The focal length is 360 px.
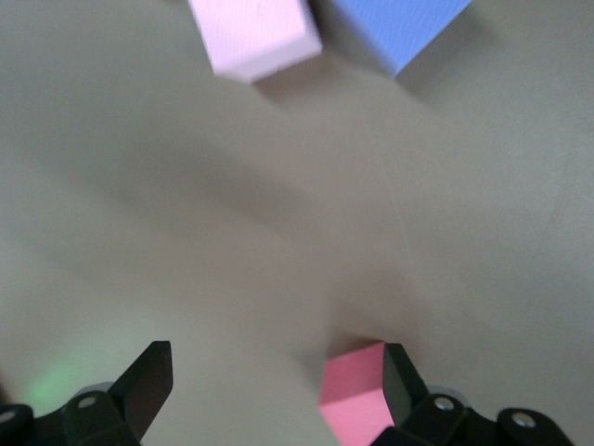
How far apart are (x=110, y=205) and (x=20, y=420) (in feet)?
0.87

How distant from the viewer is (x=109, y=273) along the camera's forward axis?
0.35 meters

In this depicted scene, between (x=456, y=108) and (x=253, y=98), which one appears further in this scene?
(x=253, y=98)

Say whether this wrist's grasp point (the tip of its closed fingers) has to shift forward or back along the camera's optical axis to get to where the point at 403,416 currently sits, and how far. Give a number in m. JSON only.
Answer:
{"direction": "back", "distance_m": 0.044}

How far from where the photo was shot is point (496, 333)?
29.4cm

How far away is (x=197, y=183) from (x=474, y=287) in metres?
0.24

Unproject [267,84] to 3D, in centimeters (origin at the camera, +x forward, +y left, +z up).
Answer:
(27.1, 2.4, 10.8)

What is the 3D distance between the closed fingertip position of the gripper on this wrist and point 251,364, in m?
0.20

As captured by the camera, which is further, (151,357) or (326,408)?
(326,408)

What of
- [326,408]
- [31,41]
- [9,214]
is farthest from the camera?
[9,214]

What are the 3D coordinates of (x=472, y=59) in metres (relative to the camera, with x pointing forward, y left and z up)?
(0.240, -0.117, 0.113)

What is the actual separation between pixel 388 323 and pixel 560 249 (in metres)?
0.14

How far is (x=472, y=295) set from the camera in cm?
28.9

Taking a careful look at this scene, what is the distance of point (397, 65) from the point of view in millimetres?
198

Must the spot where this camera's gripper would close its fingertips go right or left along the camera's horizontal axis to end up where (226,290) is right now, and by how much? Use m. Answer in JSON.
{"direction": "left", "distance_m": 0.057}

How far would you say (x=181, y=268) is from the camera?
1.100ft

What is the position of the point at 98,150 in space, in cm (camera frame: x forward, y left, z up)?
(31.6, 17.8, 6.7)

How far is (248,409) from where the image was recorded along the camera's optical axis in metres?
0.37

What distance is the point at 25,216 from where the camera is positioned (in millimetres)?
353

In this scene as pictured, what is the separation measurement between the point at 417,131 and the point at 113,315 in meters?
0.34

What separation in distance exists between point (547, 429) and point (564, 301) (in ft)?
0.76

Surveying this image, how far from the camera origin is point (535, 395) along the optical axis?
303 mm

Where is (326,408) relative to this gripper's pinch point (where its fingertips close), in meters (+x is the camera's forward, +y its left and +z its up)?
(0.111, -0.031, -0.077)

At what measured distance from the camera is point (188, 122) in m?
0.29

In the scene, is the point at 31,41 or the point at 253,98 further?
the point at 31,41

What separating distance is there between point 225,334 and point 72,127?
232mm

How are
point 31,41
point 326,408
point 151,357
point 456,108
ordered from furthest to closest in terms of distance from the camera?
point 31,41
point 326,408
point 456,108
point 151,357
